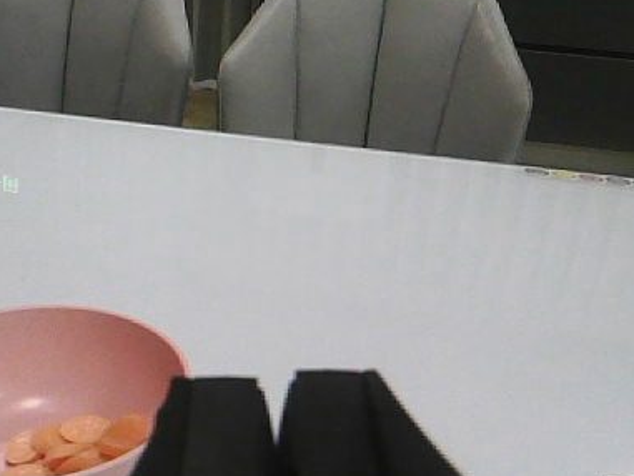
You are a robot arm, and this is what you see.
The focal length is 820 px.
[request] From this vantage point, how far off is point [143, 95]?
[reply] 133.0 cm
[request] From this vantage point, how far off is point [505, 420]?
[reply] 46.9 cm
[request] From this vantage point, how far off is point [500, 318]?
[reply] 57.9 cm
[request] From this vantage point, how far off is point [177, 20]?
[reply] 130.9 cm
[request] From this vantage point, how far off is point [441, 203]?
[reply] 77.7 cm
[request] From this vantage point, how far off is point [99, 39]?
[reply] 138.2 cm
